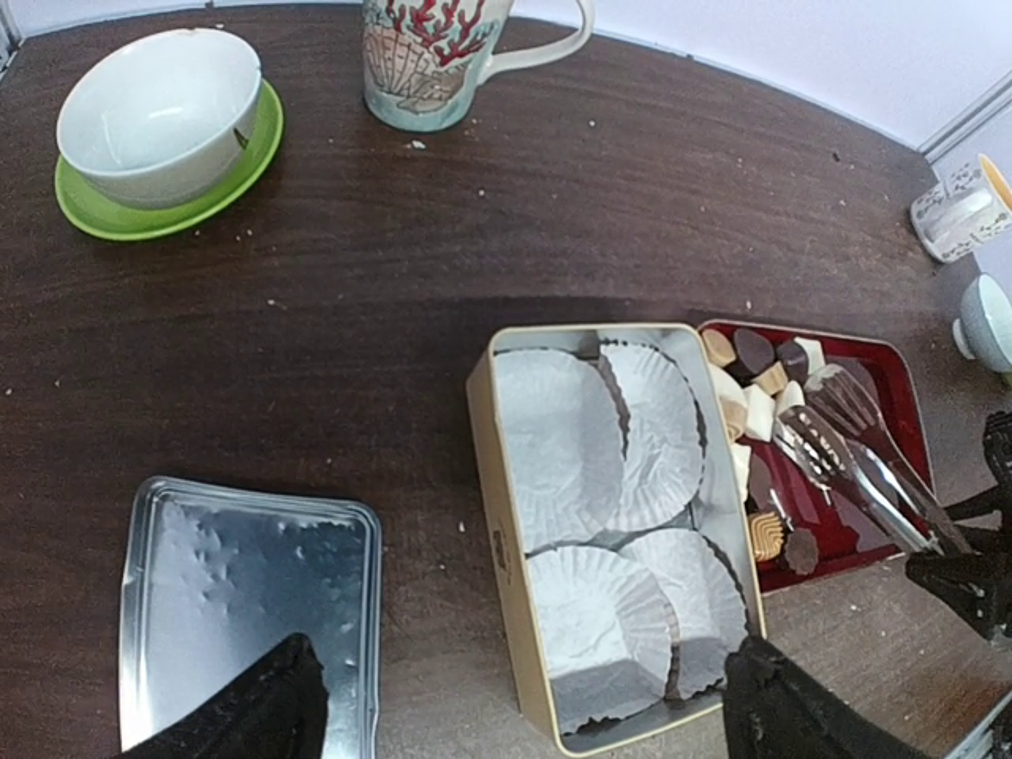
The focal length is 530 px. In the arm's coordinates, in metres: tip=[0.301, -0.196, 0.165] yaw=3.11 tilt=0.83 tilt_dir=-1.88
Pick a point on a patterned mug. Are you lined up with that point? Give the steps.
Patterned mug: at (427, 48)
Going straight down, the gripper lands at: (430, 623)
Gap right in the picture: about -0.036 m
Gap up in the picture: about 0.283 m
Picture right, in the arm's axes = (cos(yaw), sin(yaw)) = (cos(3.11), sin(3.11)) = (-1.000, 0.032)
Picture up, in the arm's axes = (-sin(yaw), cos(yaw)) = (-0.032, -1.000)
Move = gap right * picture right + gap up * picture up = -0.036 * (-1.000, 0.032) + 0.283 * (-0.032, -1.000) = (0.027, -0.284) m
Target = tip + move = (0.301, -0.196) + (0.027, -0.284) = (0.328, -0.480) m
Distance to move = sqrt(0.027^2 + (-0.284)^2) = 0.285 m
Lined up (within 0.02 m)? 0.285 >= 0.02, so no
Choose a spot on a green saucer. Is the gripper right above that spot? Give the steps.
Green saucer: at (97, 214)
Going straight down, the gripper lands at: (430, 623)
Gap right in the picture: about -0.216 m
Gap up in the picture: about 0.192 m
Picture right, in the arm's axes = (cos(yaw), sin(yaw)) = (cos(3.11), sin(3.11)) = (-1.000, 0.032)
Picture up, in the arm's axes = (-sin(yaw), cos(yaw)) = (-0.032, -1.000)
Move = gap right * picture right + gap up * picture up = -0.216 * (-1.000, 0.032) + 0.192 * (-0.032, -1.000) = (0.210, -0.199) m
Target = tip + move = (0.301, -0.196) + (0.210, -0.199) = (0.511, -0.395) m
Distance to move = sqrt(0.210^2 + (-0.199)^2) = 0.289 m
Lined up (within 0.02 m)? 0.289 >= 0.02, so no
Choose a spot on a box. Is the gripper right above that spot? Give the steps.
Box: at (721, 514)
Going straight down, the gripper lands at: (430, 623)
Gap right in the picture: about 0.143 m
Gap up in the picture: about 0.053 m
Picture right, in the arm's axes = (cos(yaw), sin(yaw)) = (cos(3.11), sin(3.11)) = (-1.000, 0.032)
Picture up, in the arm's axes = (-sin(yaw), cos(yaw)) = (-0.032, -1.000)
Move = gap right * picture right + gap up * picture up = 0.143 * (-1.000, 0.032) + 0.053 * (-0.032, -1.000) = (-0.145, -0.048) m
Target = tip + move = (0.301, -0.196) + (-0.145, -0.048) = (0.156, -0.244) m
Distance to move = sqrt((-0.145)^2 + (-0.048)^2) = 0.153 m
Lined up (within 0.02 m)? 0.153 >= 0.02, so no
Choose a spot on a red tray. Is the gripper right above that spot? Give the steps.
Red tray: at (851, 541)
Going straight down, the gripper lands at: (430, 623)
Gap right in the picture: about 0.286 m
Gap up in the picture: about 0.036 m
Picture right, in the arm's axes = (cos(yaw), sin(yaw)) = (cos(3.11), sin(3.11)) = (-1.000, 0.032)
Picture up, in the arm's axes = (-sin(yaw), cos(yaw)) = (-0.032, -1.000)
Move = gap right * picture right + gap up * picture up = 0.286 * (-1.000, 0.032) + 0.036 * (-0.032, -1.000) = (-0.287, -0.027) m
Target = tip + move = (0.301, -0.196) + (-0.287, -0.027) = (0.014, -0.223) m
Distance to move = sqrt((-0.287)^2 + (-0.027)^2) = 0.288 m
Lined up (within 0.02 m)? 0.288 >= 0.02, so no
